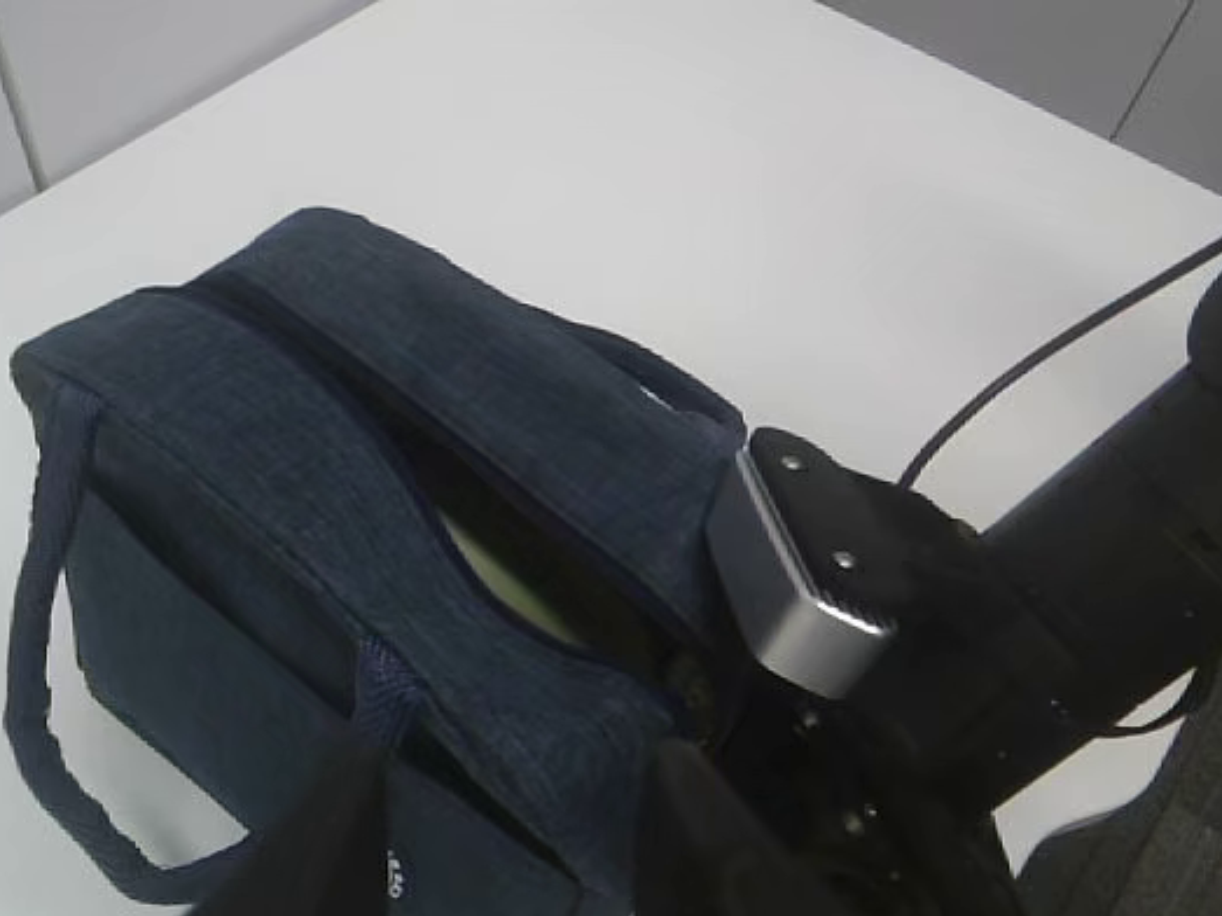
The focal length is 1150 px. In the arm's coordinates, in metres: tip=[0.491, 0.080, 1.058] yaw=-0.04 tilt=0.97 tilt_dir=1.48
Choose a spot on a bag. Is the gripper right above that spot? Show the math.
Bag: pixel (316, 449)
Where the gripper would land: below the image
Gap right in the image ~ -0.040 m
Gap up in the image ~ 0.143 m
Image right, in the arm's axes = (cos(yaw), sin(yaw)) = (cos(-0.04), sin(-0.04)) = (0.999, -0.040)
Image up, in the arm's axes = (-sin(yaw), cos(yaw)) = (0.040, 0.999)
Move = gap right * image right + gap up * image up = -0.040 * (0.999, -0.040) + 0.143 * (0.040, 0.999) = (-0.034, 0.144) m
Target = tip + move = (0.491, 0.080) + (-0.034, 0.144) = (0.457, 0.224) m
Length of the move = sqrt((-0.034)**2 + 0.144**2) = 0.148 m
Lined up (within 0.02 m)? 0.148 >= 0.02, so no
